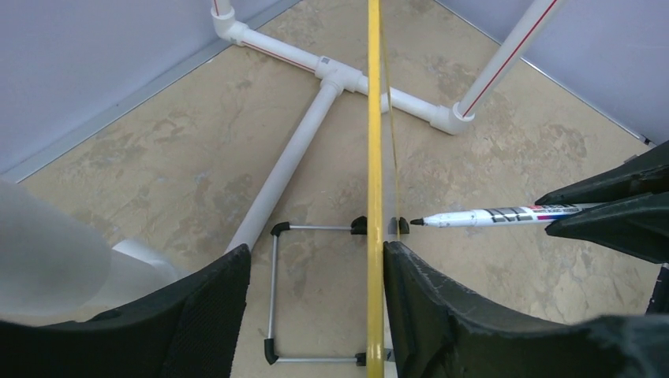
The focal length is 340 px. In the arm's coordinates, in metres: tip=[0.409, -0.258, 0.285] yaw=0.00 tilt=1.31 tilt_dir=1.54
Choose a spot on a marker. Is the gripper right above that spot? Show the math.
Marker: pixel (547, 213)
Spot straight below the gripper: (305, 317)
Error right in the picture ≈ 0.126 m
Error up in the picture ≈ 0.028 m
Picture right, in the arm's axes = (cos(yaw), sin(yaw)) = (cos(0.00), sin(0.00)) = (1.000, 0.000)
Picture up, in the arm's axes = (-sin(yaw), cos(yaw)) = (0.000, 1.000)
Move = error right × picture right + error up × picture up = 0.126 × (1.000, 0.000) + 0.028 × (0.000, 1.000) = (0.126, 0.028) m
Target = tip + move = (0.409, -0.258) + (0.126, 0.028) = (0.535, -0.230) m
Distance to move = √(0.126² + 0.028²) = 0.129 m
Lined up (within 0.02 m)? 0.129 ≥ 0.02, so no
